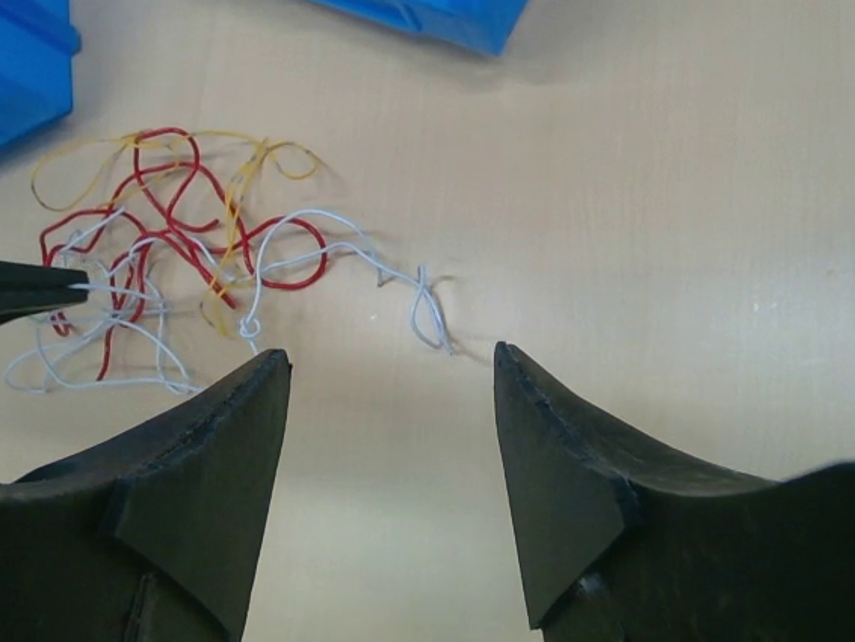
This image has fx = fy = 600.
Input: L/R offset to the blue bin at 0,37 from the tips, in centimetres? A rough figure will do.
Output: left 22 cm
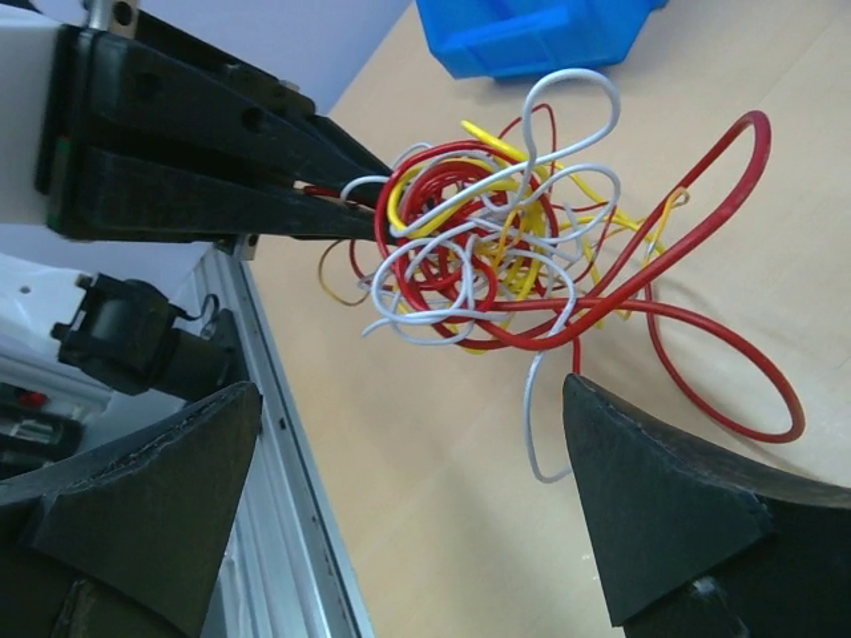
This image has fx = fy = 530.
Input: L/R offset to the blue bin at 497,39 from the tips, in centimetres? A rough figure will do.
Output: right 5 cm
